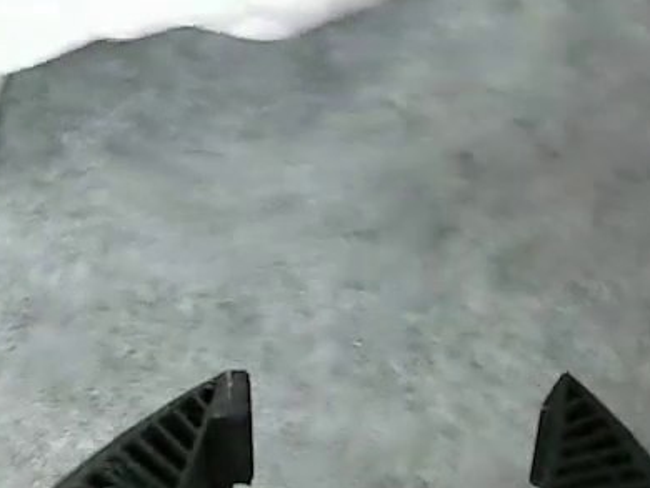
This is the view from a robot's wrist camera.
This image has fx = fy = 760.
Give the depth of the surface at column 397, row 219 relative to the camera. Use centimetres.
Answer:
Close to 20.7 centimetres.
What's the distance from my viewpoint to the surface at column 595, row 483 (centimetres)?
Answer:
I'd say 10.0 centimetres.
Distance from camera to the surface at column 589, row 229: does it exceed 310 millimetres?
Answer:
no
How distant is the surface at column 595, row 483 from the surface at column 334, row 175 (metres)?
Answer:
About 0.121 metres.
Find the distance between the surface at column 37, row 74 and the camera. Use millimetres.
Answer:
197 millimetres, roughly.
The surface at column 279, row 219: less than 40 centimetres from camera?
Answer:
yes
